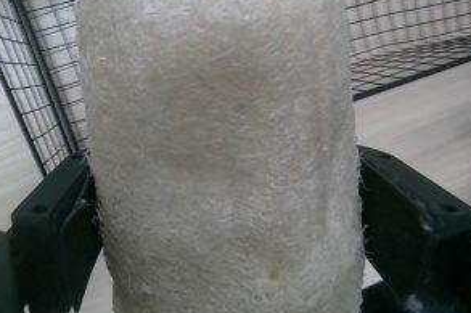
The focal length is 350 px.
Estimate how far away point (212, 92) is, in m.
0.063
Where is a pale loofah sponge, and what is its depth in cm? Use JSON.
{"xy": [212, 39], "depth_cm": 6.0}
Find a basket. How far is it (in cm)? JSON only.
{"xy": [439, 5], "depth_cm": 28.6}
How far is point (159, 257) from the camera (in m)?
0.071
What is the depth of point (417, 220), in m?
0.069
